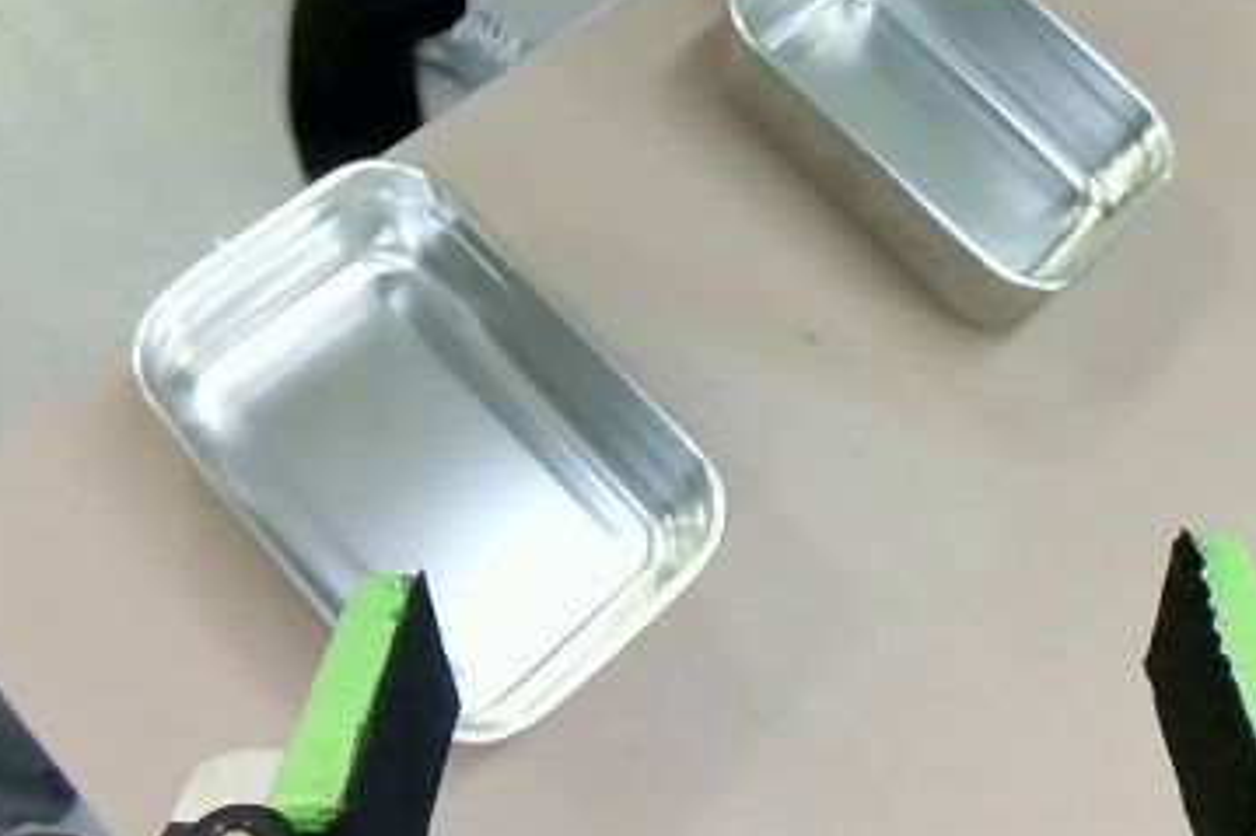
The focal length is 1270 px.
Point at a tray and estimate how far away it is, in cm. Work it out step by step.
Location: (372, 383)
Edges: (291, 572), (554, 310)
Size in the image = √((554 − 291)² + (572 − 310)²) = 371 px
Actual size ≈ 13.0 cm
Depth = focal length × actual size ÷ size in the image = 1270 × 13.0 ÷ 371 = 44.5 cm
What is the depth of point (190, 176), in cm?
146.5
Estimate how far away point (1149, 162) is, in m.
0.535
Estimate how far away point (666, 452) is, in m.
0.425
